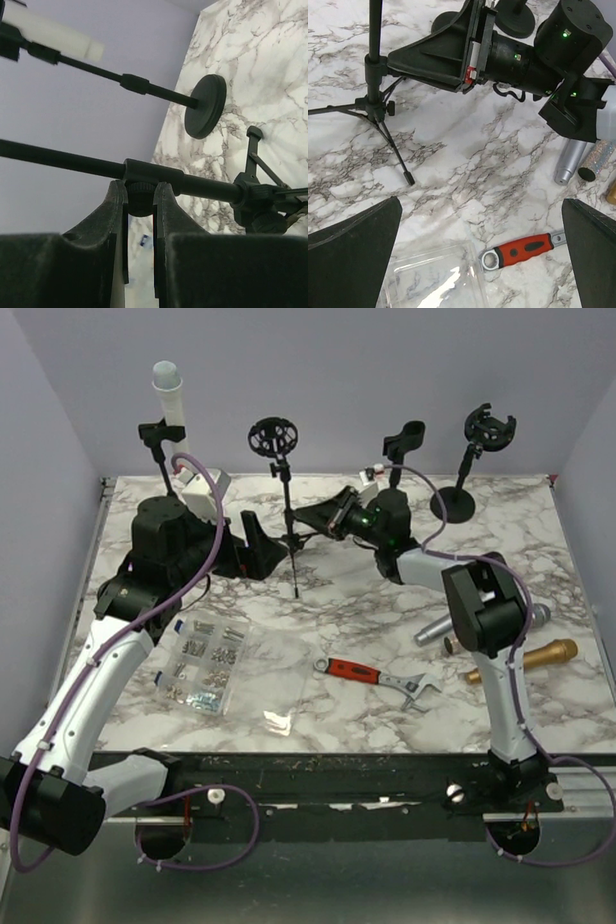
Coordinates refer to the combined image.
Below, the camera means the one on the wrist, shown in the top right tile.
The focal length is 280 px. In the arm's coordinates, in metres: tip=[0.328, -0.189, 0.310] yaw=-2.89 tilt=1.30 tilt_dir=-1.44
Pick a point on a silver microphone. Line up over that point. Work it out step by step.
Silver microphone: at (574, 161)
Where the gripper would land: (409, 258)
Offset right in the image ≈ 0.286 m
Offset up in the image ≈ 0.188 m
Image right, in the arm's axes = (cos(yaw), sin(yaw)) = (cos(-2.89), sin(-2.89)) = (-0.969, -0.249)
Image up, in the arm's axes = (-sin(yaw), cos(yaw)) = (0.249, -0.969)
Move = offset right × image right + offset up × image up = 0.286 × (-0.969, -0.249) + 0.188 × (0.249, -0.969) = (-0.230, -0.253) m
New position = tip + move = (0.328, -0.189) + (-0.230, -0.253) = (0.098, -0.442) m
Distance to move = √((-0.230)² + (-0.253)²) = 0.342 m
Lined up before the move (within 0.02 m)? 0.342 ≥ 0.02, so no
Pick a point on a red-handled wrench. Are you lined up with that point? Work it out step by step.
Red-handled wrench: at (526, 250)
Where the gripper would land: (409, 258)
Offset right in the image ≈ 0.180 m
Offset up in the image ≈ 0.018 m
Image right, in the arm's axes = (cos(yaw), sin(yaw)) = (cos(-2.89), sin(-2.89)) = (-0.969, -0.249)
Image up, in the arm's axes = (-sin(yaw), cos(yaw)) = (0.249, -0.969)
Move = offset right × image right + offset up × image up = 0.180 × (-0.969, -0.249) + 0.018 × (0.249, -0.969) = (-0.170, -0.062) m
New position = tip + move = (0.328, -0.189) + (-0.170, -0.062) = (0.158, -0.251) m
Distance to move = √((-0.170)² + (-0.062)²) = 0.181 m
Lined up (within 0.02 m)? 0.181 ≥ 0.02, so no
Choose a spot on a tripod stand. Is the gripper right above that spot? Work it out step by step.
Tripod stand: at (374, 61)
Where the gripper would land: (409, 258)
Offset right in the image ≈ -0.079 m
Offset up in the image ≈ 0.183 m
Image right, in the arm's axes = (cos(yaw), sin(yaw)) = (cos(-2.89), sin(-2.89)) = (-0.969, -0.249)
Image up, in the arm's axes = (-sin(yaw), cos(yaw)) = (0.249, -0.969)
Move = offset right × image right + offset up × image up = -0.079 × (-0.969, -0.249) + 0.183 × (0.249, -0.969) = (0.122, -0.158) m
New position = tip + move = (0.328, -0.189) + (0.122, -0.158) = (0.450, -0.347) m
Distance to move = √(0.122² + (-0.158)²) = 0.200 m
Lined up (within 0.02 m)? 0.200 ≥ 0.02, so no
